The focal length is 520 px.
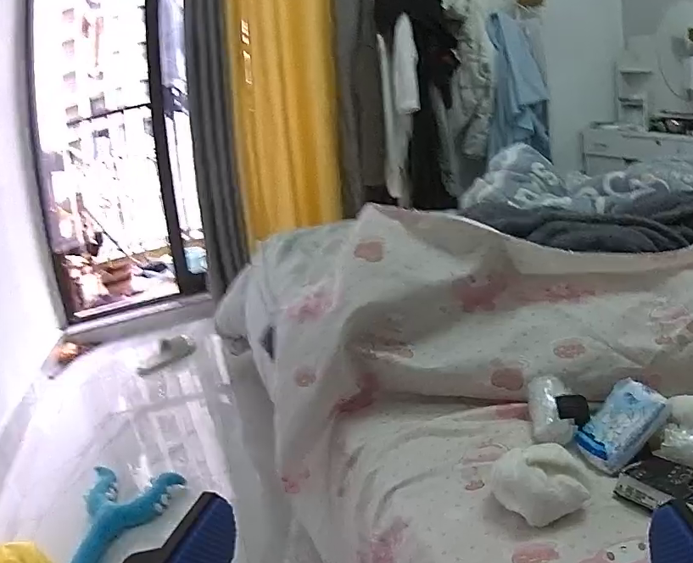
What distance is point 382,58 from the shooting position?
1.878 metres

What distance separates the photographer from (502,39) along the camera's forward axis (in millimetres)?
1975

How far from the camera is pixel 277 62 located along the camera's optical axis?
1924mm

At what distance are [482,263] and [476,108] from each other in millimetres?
1885

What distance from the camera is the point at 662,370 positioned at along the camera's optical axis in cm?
41.0

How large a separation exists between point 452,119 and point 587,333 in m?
1.879

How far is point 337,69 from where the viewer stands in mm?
2025

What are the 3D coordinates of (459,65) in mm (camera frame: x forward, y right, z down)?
(2047, 438, -925)

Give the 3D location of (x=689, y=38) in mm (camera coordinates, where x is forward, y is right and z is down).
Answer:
(1965, 1587, -1280)

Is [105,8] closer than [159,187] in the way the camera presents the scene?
No

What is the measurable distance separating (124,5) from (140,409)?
2.425m

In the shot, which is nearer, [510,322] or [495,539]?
[495,539]

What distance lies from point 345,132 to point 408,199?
0.384 meters

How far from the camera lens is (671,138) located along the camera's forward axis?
6.437 feet

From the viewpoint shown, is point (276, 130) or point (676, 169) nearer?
point (676, 169)

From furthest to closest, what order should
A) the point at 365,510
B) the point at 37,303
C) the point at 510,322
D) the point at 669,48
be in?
the point at 669,48
the point at 37,303
the point at 510,322
the point at 365,510

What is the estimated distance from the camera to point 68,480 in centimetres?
117.0

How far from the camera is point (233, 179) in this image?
1967 mm

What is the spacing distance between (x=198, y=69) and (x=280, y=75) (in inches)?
12.78

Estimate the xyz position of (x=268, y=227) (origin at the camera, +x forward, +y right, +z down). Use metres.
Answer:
(2.083, -0.315, -0.218)

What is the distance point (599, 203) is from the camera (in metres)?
0.807

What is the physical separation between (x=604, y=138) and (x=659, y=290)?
2.278 metres

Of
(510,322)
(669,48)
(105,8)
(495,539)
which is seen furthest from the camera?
(105,8)
